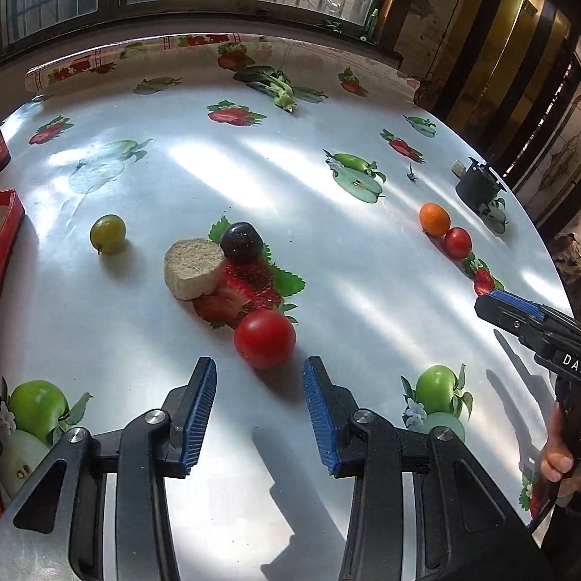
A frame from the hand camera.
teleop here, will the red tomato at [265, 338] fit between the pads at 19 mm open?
nope
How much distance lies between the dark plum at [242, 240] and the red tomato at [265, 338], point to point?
roughly 66 mm
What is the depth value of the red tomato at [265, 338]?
roughly 138 mm
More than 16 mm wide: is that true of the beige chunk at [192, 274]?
yep
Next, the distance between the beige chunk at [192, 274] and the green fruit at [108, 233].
roughly 73 mm
